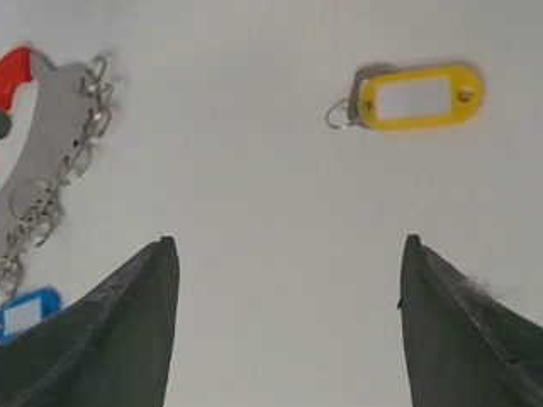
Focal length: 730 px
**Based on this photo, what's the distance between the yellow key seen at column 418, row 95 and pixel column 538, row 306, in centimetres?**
8.9

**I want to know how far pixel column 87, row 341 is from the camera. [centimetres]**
9.4

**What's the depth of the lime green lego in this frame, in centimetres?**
lime green lego not found

